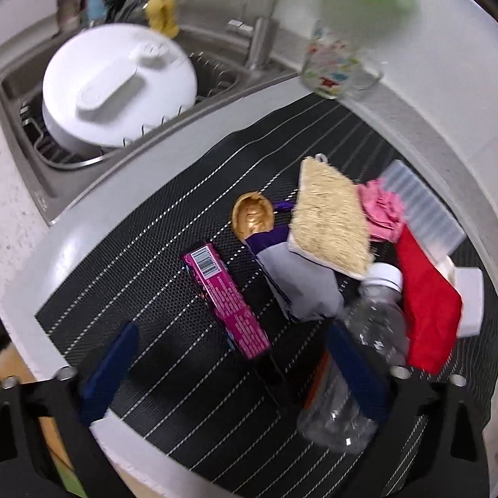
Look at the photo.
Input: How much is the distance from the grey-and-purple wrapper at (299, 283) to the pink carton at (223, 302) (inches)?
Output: 2.0 in
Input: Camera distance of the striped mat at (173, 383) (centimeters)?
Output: 13.6 cm
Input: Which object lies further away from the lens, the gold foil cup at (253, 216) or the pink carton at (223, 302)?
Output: the gold foil cup
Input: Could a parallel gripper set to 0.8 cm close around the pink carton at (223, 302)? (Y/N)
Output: N
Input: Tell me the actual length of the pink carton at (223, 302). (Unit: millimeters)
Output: 74 mm
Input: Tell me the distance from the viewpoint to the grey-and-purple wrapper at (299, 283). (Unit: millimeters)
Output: 147 mm
